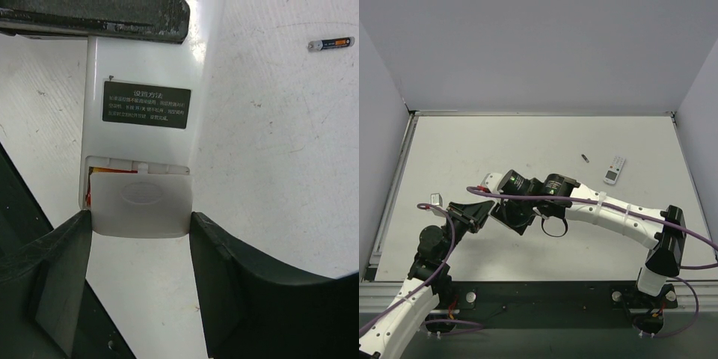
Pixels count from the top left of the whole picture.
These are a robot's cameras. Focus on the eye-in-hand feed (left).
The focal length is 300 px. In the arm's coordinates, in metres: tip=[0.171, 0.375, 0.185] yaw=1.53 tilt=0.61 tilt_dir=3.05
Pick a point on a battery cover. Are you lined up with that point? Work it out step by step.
Battery cover: pixel (143, 204)
Going straight down, the gripper lands at: (139, 215)
Error right in the image: about 0.002 m
Error up in the image: about 0.009 m
Image right, in the arm's axes = (cos(yaw), sin(yaw)) = (cos(1.53), sin(1.53)) = (0.041, 0.999)
Image up, in the arm's axes = (-sin(yaw), cos(yaw)) = (-0.999, 0.041)
Move = error right * image right + error up * image up = 0.002 * (0.041, 0.999) + 0.009 * (-0.999, 0.041) = (-0.009, 0.002) m
Target = tip + move = (0.171, 0.375) + (-0.009, 0.002) = (0.162, 0.377) m
Distance to move = sqrt((-0.009)^2 + 0.002^2) = 0.009 m
Lined up (within 0.02 m)? 0.009 < 0.02, so yes
